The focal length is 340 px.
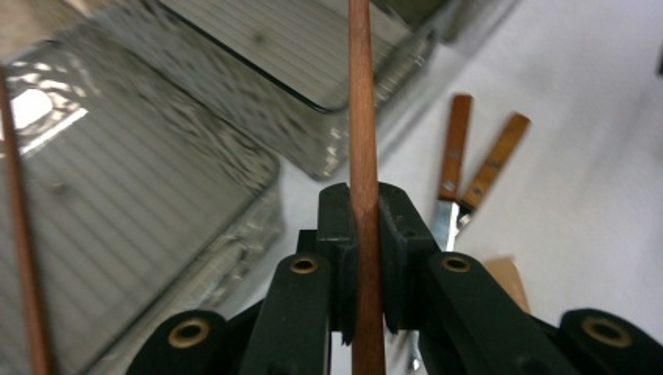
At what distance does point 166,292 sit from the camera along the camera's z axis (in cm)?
19.2

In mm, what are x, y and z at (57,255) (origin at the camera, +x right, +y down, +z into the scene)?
(-160, 39, 197)

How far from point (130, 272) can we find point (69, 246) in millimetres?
42

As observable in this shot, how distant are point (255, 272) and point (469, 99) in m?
0.202

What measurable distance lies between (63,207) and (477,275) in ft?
0.798

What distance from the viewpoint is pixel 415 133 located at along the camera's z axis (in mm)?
258

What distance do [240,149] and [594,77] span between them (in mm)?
313

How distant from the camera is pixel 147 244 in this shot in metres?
0.204

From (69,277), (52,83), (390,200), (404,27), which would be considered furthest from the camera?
(404,27)

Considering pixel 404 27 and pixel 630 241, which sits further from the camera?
pixel 404 27

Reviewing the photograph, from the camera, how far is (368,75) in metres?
0.120

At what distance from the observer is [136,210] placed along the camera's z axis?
213 mm

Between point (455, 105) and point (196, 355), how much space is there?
253 millimetres

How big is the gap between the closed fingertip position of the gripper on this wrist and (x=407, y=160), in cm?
14.3

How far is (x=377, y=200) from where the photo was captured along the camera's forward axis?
0.098 meters

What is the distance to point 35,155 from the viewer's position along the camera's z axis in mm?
225

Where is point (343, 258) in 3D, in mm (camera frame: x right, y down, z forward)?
(3, 16, 77)

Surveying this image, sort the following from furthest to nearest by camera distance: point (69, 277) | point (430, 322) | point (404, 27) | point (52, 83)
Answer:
point (404, 27)
point (52, 83)
point (69, 277)
point (430, 322)

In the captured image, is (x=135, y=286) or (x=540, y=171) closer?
(x=135, y=286)

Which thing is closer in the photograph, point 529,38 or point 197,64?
point 197,64

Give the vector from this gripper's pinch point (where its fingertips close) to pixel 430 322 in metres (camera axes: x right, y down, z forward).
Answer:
(0.011, 0.021, -0.042)

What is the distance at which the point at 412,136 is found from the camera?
10.09 inches

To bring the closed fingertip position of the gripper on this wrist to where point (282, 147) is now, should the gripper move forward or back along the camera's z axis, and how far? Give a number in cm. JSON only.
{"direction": "forward", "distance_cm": 11.4}

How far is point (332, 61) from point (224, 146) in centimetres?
11.7

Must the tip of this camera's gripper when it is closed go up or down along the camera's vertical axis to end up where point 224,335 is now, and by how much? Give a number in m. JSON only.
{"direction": "down", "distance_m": 0.018}

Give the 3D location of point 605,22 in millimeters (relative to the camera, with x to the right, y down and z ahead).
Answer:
(275, -166, 337)

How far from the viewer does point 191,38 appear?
19.7 centimetres
